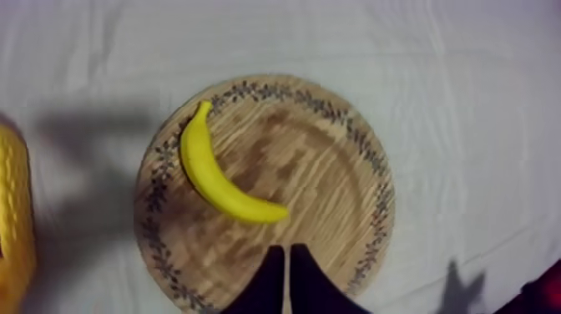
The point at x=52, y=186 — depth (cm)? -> Its depth is about 29.9 centimetres.
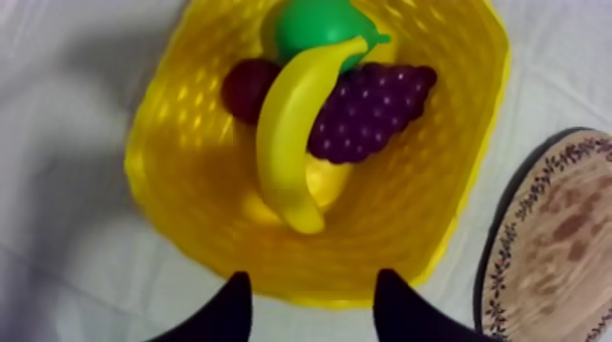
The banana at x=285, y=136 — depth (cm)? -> Its depth is about 21.6 centimetres.
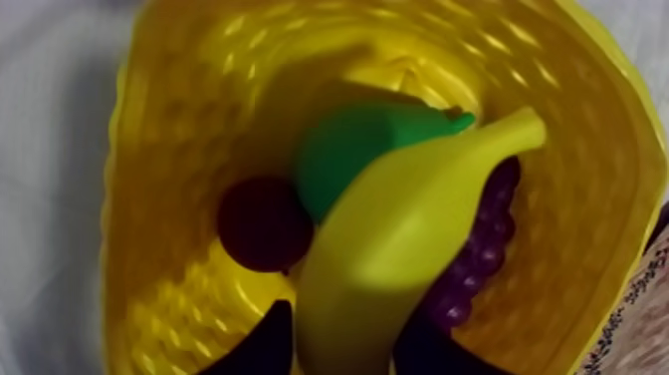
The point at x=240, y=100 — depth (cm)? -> Its depth is about 16.4 centimetres.
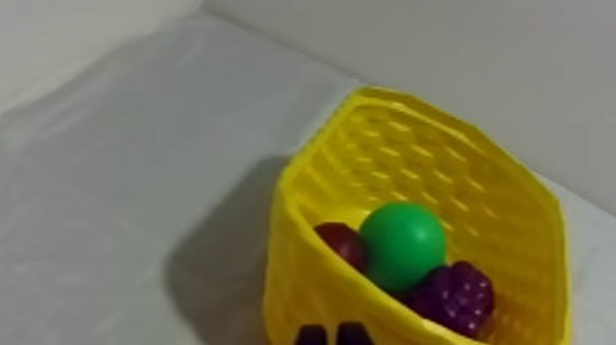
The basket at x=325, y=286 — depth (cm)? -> Its depth is about 24.0 centimetres.
